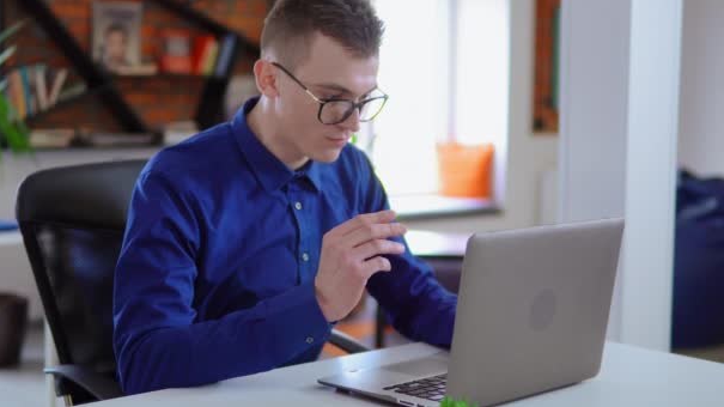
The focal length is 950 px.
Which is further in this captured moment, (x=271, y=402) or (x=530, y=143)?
(x=530, y=143)

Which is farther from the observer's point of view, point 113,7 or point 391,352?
point 113,7

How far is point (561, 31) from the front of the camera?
2571 mm

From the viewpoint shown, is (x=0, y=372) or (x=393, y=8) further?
(x=393, y=8)

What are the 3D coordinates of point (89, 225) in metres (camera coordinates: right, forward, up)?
(-0.52, 1.81, -0.04)

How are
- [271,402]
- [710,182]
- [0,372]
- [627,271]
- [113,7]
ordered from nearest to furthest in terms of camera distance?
[271,402], [627,271], [710,182], [0,372], [113,7]

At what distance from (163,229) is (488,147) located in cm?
466

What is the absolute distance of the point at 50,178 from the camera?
180 cm

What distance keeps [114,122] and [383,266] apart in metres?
3.94

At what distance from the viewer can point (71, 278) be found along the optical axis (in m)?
1.79

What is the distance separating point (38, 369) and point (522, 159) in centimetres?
330

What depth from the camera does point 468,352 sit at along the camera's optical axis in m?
1.23

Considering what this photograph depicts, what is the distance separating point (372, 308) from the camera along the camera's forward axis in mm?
5231

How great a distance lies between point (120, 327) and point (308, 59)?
0.55 metres

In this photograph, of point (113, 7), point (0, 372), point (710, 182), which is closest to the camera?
point (710, 182)

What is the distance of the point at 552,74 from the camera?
6149 millimetres

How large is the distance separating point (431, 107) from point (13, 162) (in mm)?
2678

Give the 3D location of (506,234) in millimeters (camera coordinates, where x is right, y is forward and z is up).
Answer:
(184, 1214, -39)

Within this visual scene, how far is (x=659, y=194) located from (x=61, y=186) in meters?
1.57

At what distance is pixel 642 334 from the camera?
8.54 feet

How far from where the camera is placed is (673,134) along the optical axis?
8.45 ft

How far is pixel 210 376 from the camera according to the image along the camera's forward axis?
1401 millimetres

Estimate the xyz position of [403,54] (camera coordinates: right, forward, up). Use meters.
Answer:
(0.26, 6.02, 0.94)
